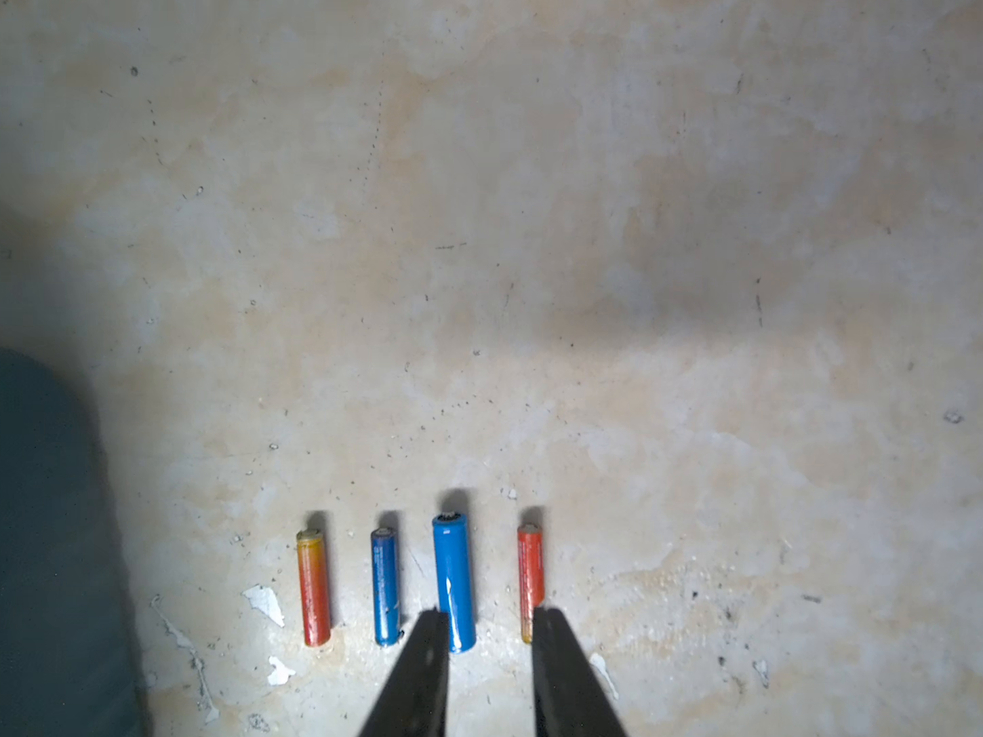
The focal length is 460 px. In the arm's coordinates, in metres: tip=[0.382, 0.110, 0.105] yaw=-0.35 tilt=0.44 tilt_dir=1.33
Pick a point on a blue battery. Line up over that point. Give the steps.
Blue battery: at (449, 525)
Where the gripper would land: (482, 505)
Error right in the image ≈ -0.012 m
Error up in the image ≈ -0.004 m
Image right, in the arm's axes = (cos(yaw), sin(yaw)) = (cos(-0.35), sin(-0.35)) = (0.939, -0.343)
Image up, in the arm's axes = (-sin(yaw), cos(yaw)) = (0.343, 0.939)
Move = error right × image right + error up × image up = -0.012 × (0.939, -0.343) + (-0.004) × (0.343, 0.939) = (-0.013, 0.000) m
New position = tip + move = (0.382, 0.110) + (-0.013, 0.000) = (0.369, 0.110) m
Length of the move = √((-0.013)² + 0.000²) = 0.013 m
Lined up before moving (within 0.02 m)? 0.013 < 0.02, so yes
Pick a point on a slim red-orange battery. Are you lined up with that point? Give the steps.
Slim red-orange battery: at (314, 581)
Where the gripper would land: (482, 505)
Error right in the image ≈ -0.068 m
Error up in the image ≈ -0.028 m
Image right, in the arm's axes = (cos(yaw), sin(yaw)) = (cos(-0.35), sin(-0.35)) = (0.939, -0.343)
Image up, in the arm's axes = (-sin(yaw), cos(yaw)) = (0.343, 0.939)
Move = error right × image right + error up × image up = -0.068 × (0.939, -0.343) + (-0.028) × (0.343, 0.939) = (-0.073, -0.003) m
New position = tip + move = (0.382, 0.110) + (-0.073, -0.003) = (0.309, 0.107) m
Length of the move = √((-0.073)² + (-0.003)²) = 0.073 m
Lined up (within 0.02 m)? 0.073 ≥ 0.02, so no
